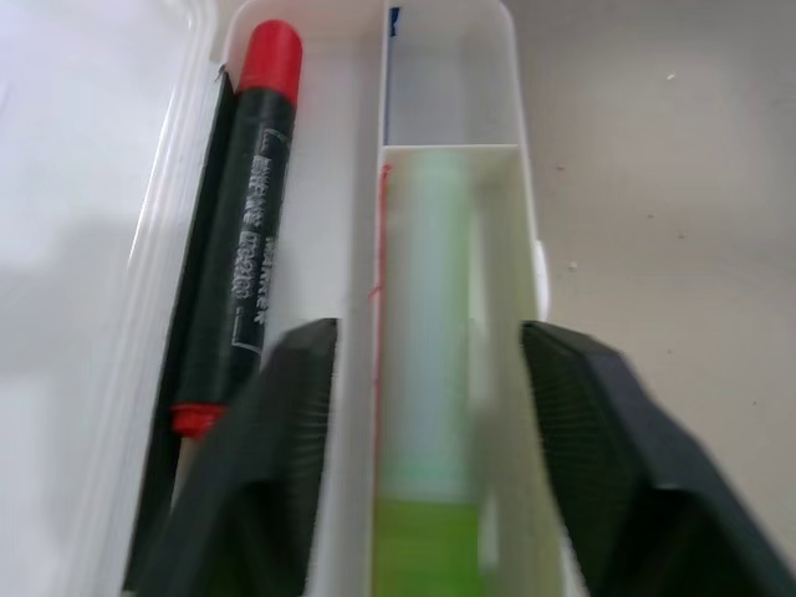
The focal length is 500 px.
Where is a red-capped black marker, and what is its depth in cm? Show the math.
Location: (228, 328)
Edges: (212, 224), (276, 237)
Apparent size = sqrt((276 - 212)^2 + (237 - 224)^2) = 65 px
Physical size: about 1.6 cm
Distance = focal length * physical size / apparent size = 500 * 1.6 / 65 = 12.3 cm
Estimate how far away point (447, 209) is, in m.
0.134
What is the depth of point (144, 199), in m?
0.134
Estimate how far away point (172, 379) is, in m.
0.115
